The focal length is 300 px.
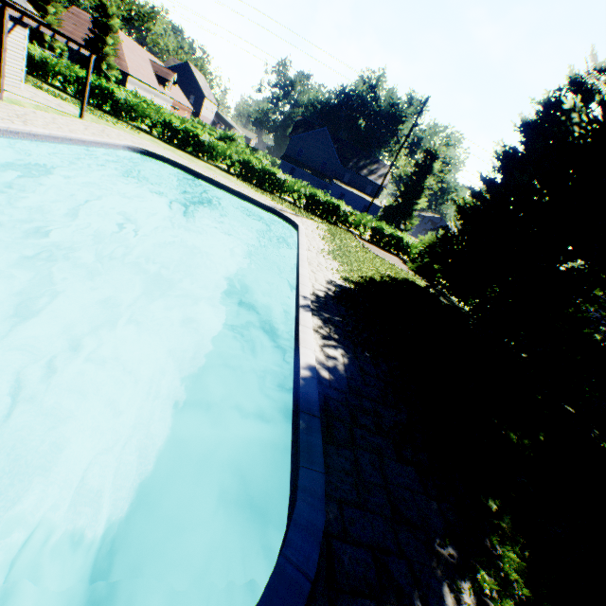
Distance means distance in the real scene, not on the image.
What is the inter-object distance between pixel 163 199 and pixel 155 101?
135ft

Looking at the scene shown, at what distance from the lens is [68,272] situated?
27.6 feet

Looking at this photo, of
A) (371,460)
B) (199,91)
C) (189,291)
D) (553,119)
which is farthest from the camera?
(199,91)

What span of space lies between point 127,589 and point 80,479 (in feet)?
5.02

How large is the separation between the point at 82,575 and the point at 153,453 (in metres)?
1.68

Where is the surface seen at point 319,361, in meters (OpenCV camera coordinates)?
(0.30, 1.06, 5.51)

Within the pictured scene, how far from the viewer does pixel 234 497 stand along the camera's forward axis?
4.89m

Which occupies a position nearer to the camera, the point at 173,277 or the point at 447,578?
the point at 447,578

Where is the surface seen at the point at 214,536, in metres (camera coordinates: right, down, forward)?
(-1.25, 3.29, 4.27)

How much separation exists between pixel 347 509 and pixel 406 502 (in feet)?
3.00

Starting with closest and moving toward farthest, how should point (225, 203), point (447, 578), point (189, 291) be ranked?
point (447, 578), point (189, 291), point (225, 203)

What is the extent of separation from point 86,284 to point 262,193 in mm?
16954

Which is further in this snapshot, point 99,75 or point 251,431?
point 99,75

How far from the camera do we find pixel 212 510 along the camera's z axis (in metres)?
4.56

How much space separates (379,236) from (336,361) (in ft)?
76.8

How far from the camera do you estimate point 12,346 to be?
554 centimetres

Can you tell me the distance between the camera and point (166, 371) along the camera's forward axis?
22.0ft

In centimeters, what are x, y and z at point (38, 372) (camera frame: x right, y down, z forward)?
(-463, 122, 530)

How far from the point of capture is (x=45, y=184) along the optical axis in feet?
37.8

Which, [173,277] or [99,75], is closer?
[173,277]

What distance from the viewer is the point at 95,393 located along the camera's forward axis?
5.43 meters

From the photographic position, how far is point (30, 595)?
308 centimetres

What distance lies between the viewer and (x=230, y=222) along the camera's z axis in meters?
19.3
